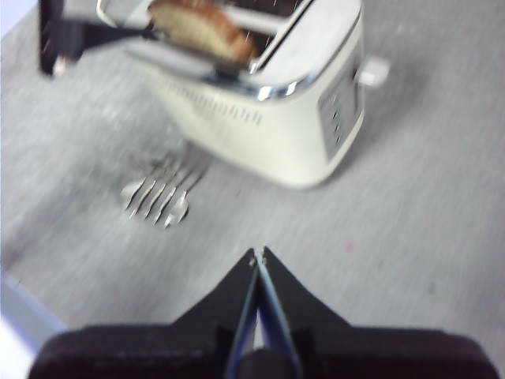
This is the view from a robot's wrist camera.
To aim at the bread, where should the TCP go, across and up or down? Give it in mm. 57mm to the left / 93mm up
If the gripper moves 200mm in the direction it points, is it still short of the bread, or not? Yes
